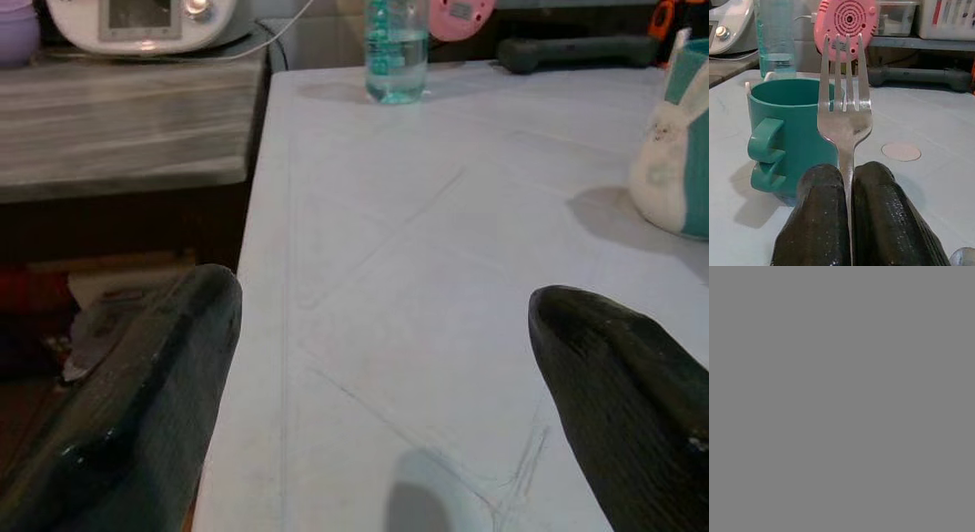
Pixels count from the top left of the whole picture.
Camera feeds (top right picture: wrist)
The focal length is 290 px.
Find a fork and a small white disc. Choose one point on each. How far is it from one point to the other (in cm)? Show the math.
Fork: at (844, 110), depth ≈ 12.9 cm
Small white disc: at (900, 151), depth ≈ 33.9 cm
Difference in the image plane ≈ 8.7 cm
Depth difference = 33.9 - 12.9 = 21.0 cm
Distance = sqrt(difference in the image plane^2 + depth difference^2) = sqrt(8.7^2 + 21.0^2) = 22.7 cm
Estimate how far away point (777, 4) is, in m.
0.47
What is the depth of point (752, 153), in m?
0.20
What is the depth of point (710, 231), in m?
0.22
